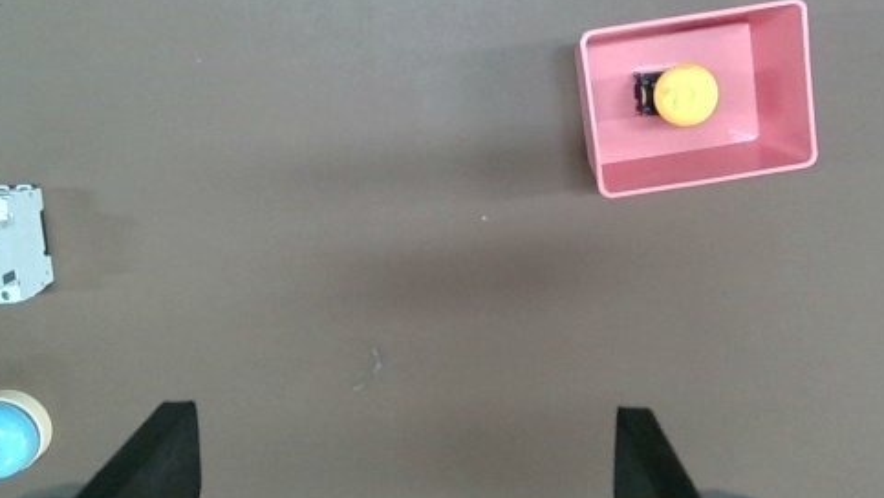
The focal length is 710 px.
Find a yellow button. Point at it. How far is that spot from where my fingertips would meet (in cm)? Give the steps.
Where the fingertips would meet: pixel (413, 425), depth ≈ 16.4 cm
Yellow button: pixel (685, 90), depth ≈ 43.6 cm
Forward = object depth − fingertip depth = 43.6 − 16.4 = 27.2 cm
Right of the fingertips ≈ 14.9 cm
Down from the fingertips ≈ -10.7 cm
Straight-line distance = √(forward² + right² + down²) = √(27.2² + 14.9² + (-10.7)²) = 32.8 cm
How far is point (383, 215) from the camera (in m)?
0.532
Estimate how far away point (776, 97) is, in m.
0.494
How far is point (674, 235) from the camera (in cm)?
53.8
